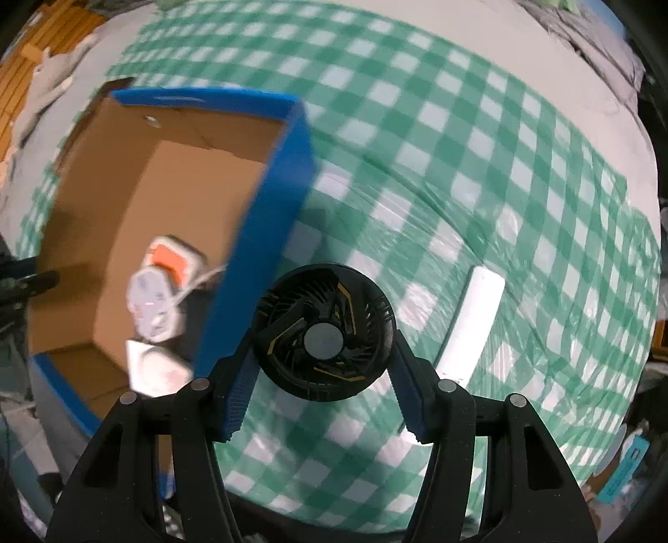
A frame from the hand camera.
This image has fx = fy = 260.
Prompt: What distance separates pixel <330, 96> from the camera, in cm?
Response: 26

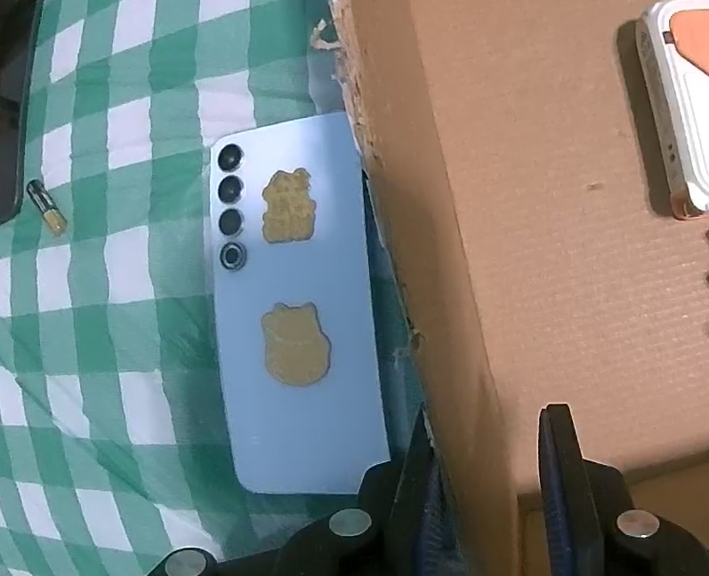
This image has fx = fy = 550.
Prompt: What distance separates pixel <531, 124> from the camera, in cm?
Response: 20

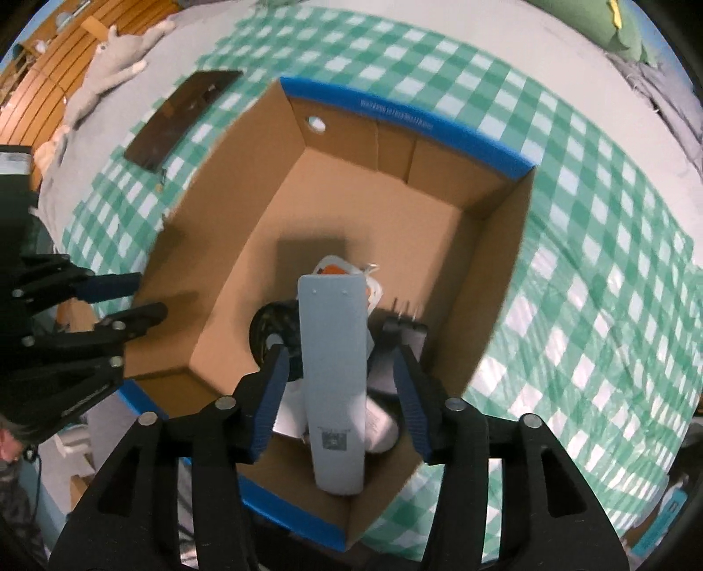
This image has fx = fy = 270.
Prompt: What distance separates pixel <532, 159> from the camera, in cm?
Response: 24

